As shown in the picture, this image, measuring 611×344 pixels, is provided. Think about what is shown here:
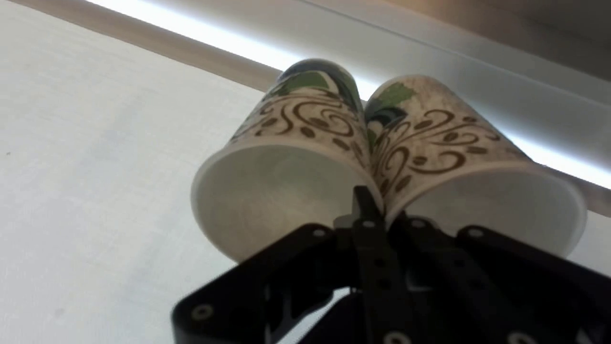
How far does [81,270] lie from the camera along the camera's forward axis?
0.610 feet

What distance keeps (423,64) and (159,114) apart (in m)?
0.236

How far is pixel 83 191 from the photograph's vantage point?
21.5cm

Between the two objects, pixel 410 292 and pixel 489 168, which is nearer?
pixel 410 292

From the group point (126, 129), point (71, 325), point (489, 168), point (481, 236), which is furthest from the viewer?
point (126, 129)

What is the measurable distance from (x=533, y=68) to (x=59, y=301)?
0.374 meters

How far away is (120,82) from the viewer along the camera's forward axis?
11.16 inches

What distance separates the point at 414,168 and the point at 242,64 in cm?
24.2

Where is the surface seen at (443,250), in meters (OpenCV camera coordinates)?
(0.040, 0.023, 0.104)

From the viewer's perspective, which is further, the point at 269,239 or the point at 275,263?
the point at 269,239

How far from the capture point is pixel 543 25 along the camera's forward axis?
1.186 feet

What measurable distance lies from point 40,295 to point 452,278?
194 millimetres

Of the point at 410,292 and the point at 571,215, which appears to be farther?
the point at 571,215

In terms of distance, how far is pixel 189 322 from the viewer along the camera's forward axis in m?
0.081

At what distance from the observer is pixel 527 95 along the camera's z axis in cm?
31.8

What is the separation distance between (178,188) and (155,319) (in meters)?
0.082

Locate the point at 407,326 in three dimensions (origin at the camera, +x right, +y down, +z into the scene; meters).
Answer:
(0.021, 0.032, 0.072)

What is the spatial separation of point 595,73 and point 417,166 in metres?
0.257

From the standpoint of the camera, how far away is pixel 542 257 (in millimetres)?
108

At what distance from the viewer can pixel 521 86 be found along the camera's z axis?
31.3 centimetres

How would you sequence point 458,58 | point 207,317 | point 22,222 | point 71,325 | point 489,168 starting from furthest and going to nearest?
1. point 458,58
2. point 22,222
3. point 71,325
4. point 489,168
5. point 207,317

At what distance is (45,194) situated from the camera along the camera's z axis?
0.210 meters

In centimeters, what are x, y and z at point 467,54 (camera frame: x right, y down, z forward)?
(14.0, -10.4, 30.9)
